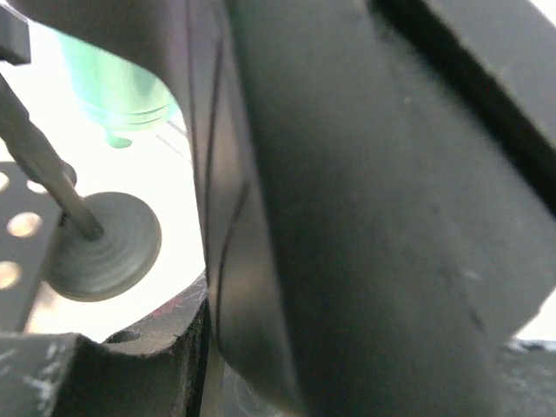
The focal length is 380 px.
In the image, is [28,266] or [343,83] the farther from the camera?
[28,266]

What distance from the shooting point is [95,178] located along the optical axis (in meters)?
0.395

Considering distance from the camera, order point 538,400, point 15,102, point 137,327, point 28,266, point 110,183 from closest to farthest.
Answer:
point 538,400 < point 137,327 < point 15,102 < point 28,266 < point 110,183

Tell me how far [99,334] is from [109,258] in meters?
0.063

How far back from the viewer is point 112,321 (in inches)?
12.27

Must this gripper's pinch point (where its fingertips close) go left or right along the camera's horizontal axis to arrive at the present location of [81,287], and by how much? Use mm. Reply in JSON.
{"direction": "left", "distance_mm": 161}

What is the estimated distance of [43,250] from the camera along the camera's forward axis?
0.278 metres

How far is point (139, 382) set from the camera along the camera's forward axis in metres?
0.046

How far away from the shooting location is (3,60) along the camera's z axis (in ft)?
0.616

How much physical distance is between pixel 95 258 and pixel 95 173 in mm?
115

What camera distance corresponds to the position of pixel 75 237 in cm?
33.6

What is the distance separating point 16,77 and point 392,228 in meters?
0.597

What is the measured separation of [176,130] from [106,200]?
12.3 centimetres

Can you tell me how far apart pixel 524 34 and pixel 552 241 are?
25 millimetres

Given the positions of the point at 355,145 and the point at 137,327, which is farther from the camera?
the point at 137,327

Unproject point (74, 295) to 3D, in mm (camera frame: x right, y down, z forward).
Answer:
(-173, 74, 315)

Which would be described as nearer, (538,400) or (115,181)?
(538,400)

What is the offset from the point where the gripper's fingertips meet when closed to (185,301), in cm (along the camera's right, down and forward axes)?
(-1.8, 0.2, -5.4)

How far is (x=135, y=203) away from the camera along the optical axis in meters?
0.359

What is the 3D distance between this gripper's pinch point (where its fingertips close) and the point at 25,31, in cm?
18.3

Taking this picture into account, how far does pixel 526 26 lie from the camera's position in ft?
0.147

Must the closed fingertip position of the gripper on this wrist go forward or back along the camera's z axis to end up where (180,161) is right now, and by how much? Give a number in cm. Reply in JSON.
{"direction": "forward", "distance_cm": 26.3}

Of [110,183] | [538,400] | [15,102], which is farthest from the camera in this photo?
[110,183]

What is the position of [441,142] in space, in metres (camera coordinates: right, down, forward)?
(0.020, -0.008, 0.045)

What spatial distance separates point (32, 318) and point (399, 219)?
359mm

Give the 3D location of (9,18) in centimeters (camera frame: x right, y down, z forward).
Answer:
(-13.7, -9.7, 19.0)

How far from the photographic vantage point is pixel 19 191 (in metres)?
0.308
